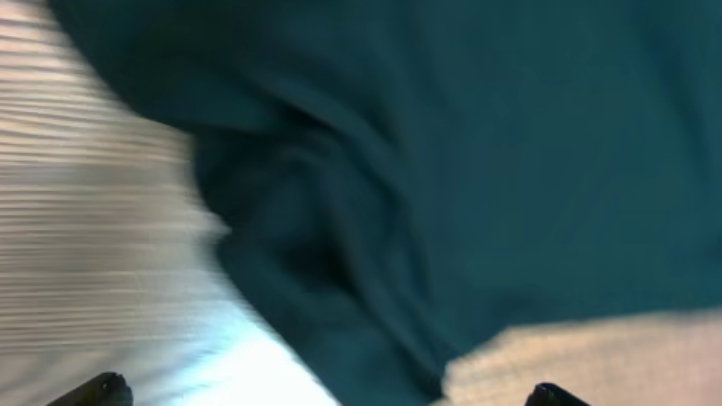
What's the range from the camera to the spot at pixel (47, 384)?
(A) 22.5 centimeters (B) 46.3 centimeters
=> (A)
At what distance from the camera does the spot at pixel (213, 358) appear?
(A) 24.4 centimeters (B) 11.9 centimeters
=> (A)
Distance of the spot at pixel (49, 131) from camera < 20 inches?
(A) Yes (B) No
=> (A)
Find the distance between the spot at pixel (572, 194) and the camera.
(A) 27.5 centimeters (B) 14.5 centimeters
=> (A)
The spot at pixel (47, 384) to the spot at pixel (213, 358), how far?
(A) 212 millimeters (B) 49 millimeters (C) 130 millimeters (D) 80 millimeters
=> (D)
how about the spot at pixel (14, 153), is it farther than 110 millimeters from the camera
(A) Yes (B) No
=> (A)
